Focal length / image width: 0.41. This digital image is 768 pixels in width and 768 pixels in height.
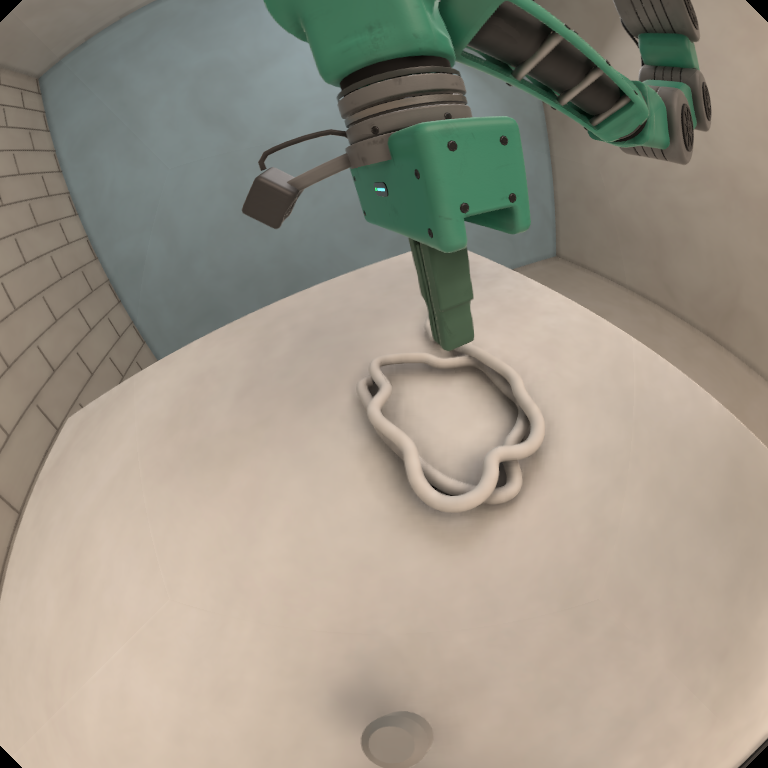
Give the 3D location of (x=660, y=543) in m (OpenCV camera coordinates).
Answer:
(0.226, 0.130, 0.166)

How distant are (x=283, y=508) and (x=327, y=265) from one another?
5.760ft

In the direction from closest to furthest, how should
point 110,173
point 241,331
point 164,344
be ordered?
1. point 241,331
2. point 110,173
3. point 164,344

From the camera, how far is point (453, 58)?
9.1cm

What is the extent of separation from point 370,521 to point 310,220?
1771 millimetres

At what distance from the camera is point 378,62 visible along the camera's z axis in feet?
0.28

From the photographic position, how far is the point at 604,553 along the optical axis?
0.18 metres

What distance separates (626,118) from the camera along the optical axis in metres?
0.14

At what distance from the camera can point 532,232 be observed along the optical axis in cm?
210.5

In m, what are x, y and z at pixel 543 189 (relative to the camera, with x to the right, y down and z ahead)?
(1.223, -1.492, 1.909)

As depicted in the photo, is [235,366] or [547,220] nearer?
[235,366]

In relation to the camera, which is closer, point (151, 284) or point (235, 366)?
point (235, 366)

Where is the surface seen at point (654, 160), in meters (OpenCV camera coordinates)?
(1.544, -1.276, 1.012)

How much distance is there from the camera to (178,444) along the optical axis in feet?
1.36

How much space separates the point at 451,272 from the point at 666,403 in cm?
30.8

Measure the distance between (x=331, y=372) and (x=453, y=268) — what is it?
312 mm

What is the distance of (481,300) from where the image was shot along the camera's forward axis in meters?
0.51

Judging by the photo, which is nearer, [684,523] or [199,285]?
[684,523]

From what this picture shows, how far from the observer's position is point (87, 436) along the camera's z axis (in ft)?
1.73

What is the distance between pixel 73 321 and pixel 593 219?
3196 mm

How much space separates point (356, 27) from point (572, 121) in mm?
2463

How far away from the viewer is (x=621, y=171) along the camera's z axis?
50.34 inches

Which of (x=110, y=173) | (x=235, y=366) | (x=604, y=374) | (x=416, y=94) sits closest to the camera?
(x=416, y=94)
